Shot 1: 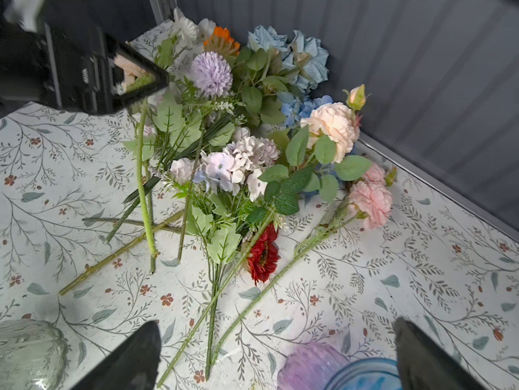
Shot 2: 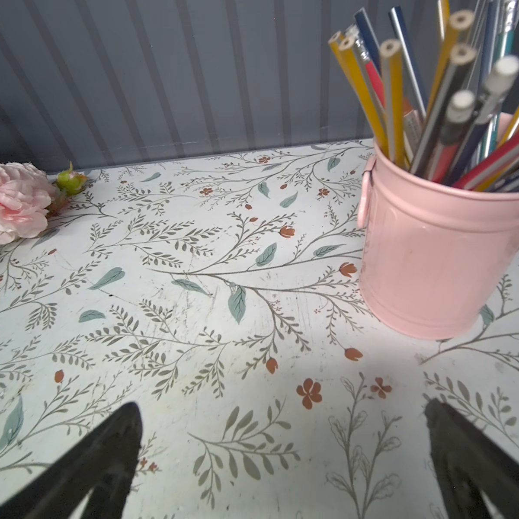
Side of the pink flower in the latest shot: left.
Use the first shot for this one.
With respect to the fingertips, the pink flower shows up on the right side of the frame.
